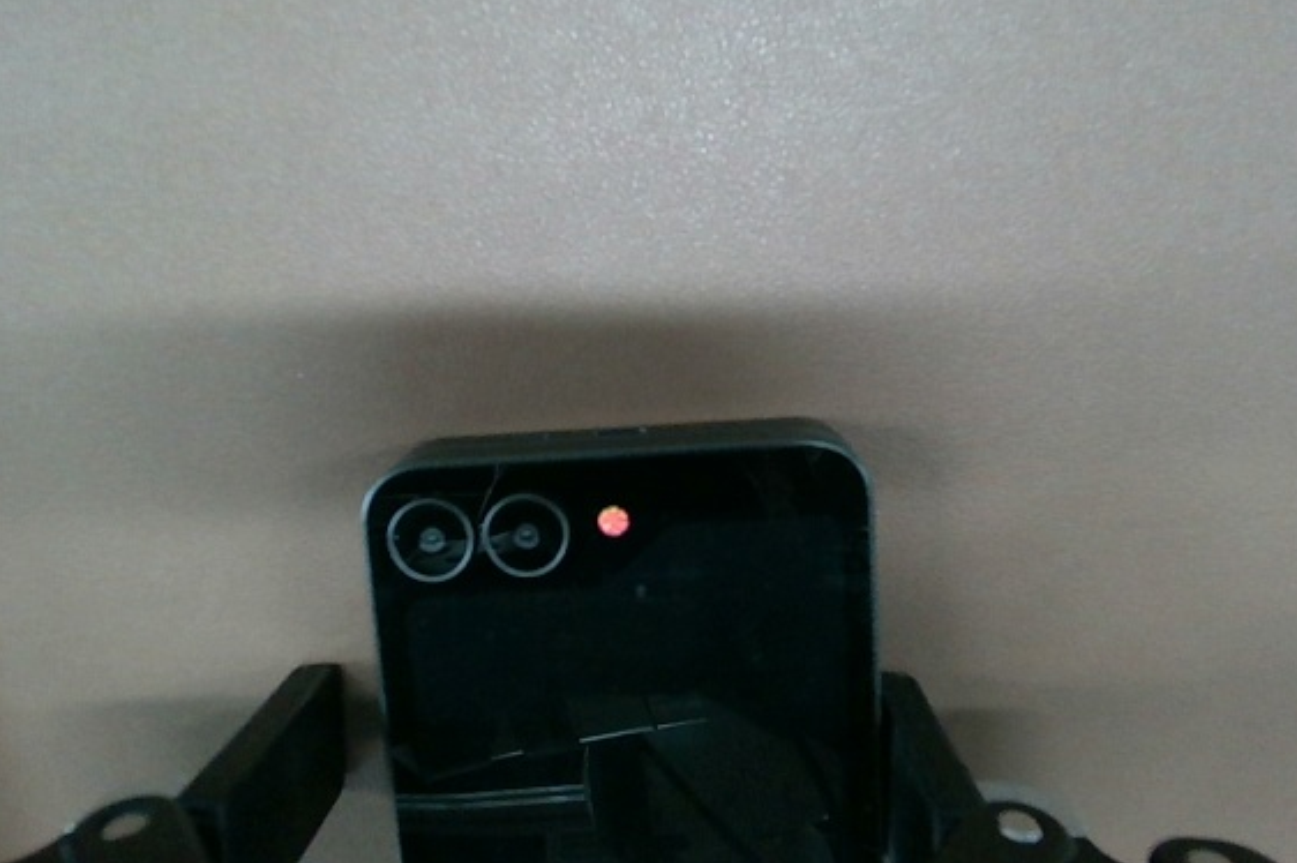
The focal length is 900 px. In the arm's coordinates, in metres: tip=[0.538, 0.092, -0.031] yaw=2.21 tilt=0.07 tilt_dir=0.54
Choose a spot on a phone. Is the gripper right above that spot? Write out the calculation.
Phone: pixel (624, 656)
Going straight down, the gripper lands at: (608, 694)
Gap right in the picture ≈ 0.005 m
Gap up in the picture ≈ 0.026 m
Picture right, in the arm's axes = (cos(yaw), sin(yaw)) = (cos(2.21), sin(2.21)) = (-0.597, 0.803)
Picture up, in the arm's axes = (-sin(yaw), cos(yaw)) = (-0.803, -0.597)
Move = gap right × picture right + gap up × picture up = 0.005 × (-0.597, 0.803) + 0.026 × (-0.803, -0.597) = (-0.024, -0.012) m
Goal = tip + move = (0.538, 0.092) + (-0.024, -0.012) = (0.514, 0.080) m
Length of the move = √((-0.024)² + (-0.012)²) = 0.027 m
Lined up (within 0.02 m)? 0.027 ≥ 0.02, so no
